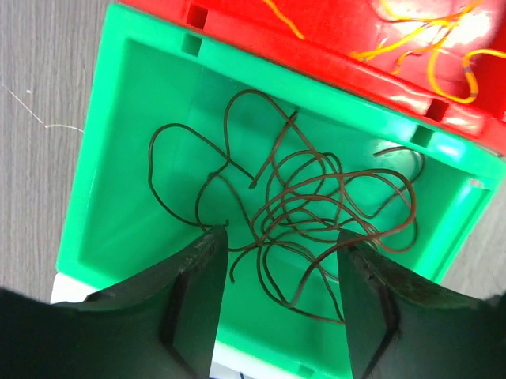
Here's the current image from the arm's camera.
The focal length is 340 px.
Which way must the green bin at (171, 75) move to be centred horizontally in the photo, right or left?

right

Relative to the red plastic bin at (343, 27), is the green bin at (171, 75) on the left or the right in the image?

left

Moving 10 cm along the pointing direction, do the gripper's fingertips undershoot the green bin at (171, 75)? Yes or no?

no

